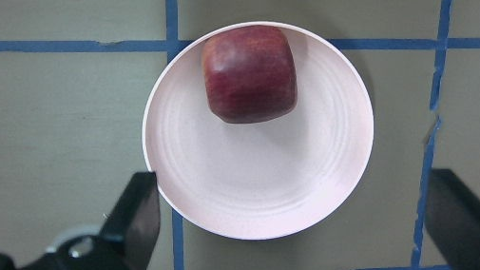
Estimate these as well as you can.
Quick check: width of the apple? A rough figure will do. Tell me briefly.
Width-wise, the apple comes in at 7 centimetres.
depth of the apple
A rough figure will do. Tell me briefly.
The apple is at a depth of 32 centimetres.
